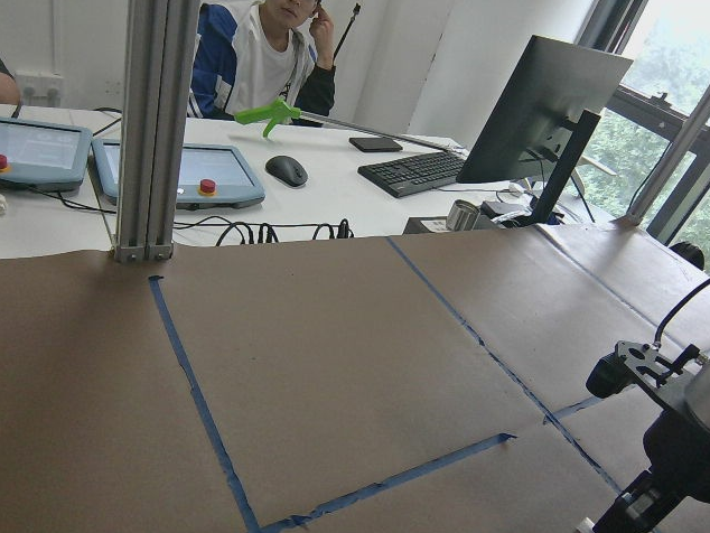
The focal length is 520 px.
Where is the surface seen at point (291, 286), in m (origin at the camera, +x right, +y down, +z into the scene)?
(-0.087, 0.027, 0.714)

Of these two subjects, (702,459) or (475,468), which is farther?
(475,468)

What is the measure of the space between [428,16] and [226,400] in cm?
215.7

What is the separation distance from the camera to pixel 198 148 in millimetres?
1133

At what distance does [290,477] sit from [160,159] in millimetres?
369

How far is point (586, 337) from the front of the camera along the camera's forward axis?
0.828 meters

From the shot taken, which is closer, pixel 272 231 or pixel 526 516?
pixel 526 516

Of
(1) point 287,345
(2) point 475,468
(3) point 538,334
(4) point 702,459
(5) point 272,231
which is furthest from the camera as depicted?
(5) point 272,231

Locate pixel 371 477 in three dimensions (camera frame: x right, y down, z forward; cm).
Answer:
(1.6, 20.4, 50.3)

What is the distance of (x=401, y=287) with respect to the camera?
791 mm

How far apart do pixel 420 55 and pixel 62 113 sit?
162.2cm

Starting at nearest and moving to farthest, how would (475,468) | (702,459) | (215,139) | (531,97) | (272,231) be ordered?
(702,459) → (475,468) → (272,231) → (531,97) → (215,139)

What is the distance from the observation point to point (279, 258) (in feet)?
2.482

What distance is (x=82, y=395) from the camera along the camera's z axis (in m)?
0.484

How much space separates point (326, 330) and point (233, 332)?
4.62 inches

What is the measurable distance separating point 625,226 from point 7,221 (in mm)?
1325

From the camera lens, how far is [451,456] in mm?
554

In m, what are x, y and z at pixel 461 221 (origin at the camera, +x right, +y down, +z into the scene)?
(0.219, -0.093, 1.066)

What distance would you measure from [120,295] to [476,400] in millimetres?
442

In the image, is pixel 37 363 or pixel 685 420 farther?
pixel 37 363

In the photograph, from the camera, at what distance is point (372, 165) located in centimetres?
138.4

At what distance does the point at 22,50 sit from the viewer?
2.041 metres

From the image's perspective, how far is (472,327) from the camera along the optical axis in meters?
0.758
